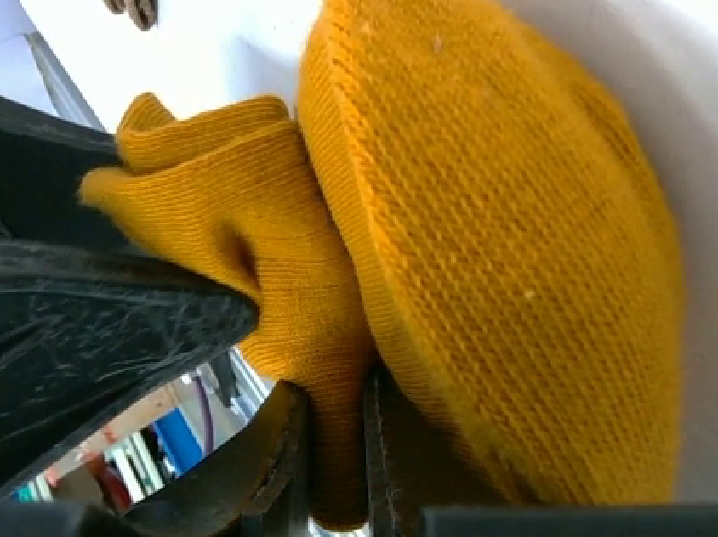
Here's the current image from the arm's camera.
How much deeper does pixel (160, 220) sit in the image than pixel (599, 301) (millimetres)? Answer in JSON.
=> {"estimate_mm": 50}
Of pixel (33, 211) and pixel (60, 264), which sits deeper in the scene? Answer in JSON.
=> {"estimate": "pixel (33, 211)"}
From the viewpoint of this shot, is pixel (12, 209) under 300 millimeters away? Answer in JSON.
=> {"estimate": true}
